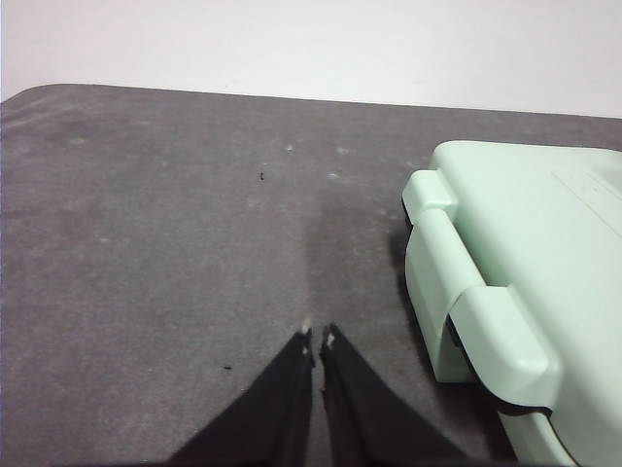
Q: From where this photo was taken, how far away is the griddle cover at 525,253?
A: 8.5 inches.
Q: distance from point 266,230 to the griddle cover at 525,253?
A: 8.4 inches.
Q: I want to know how far point 135,418 is from point 299,135.
A: 15.9 inches.
Q: What is the distance between point 184,236 and point 469,51, measured point to point?
A: 20.8 inches.
Q: Using depth, how far is point 164,390 from point 150,442?
A: 1.1 inches.
Q: Compute the depth of point 150,442 in camera coordinates.
A: 8.4 inches.
Q: distance camera point 266,230
A: 14.7 inches.
Q: camera to point 164,390 distance pls
A: 9.4 inches.
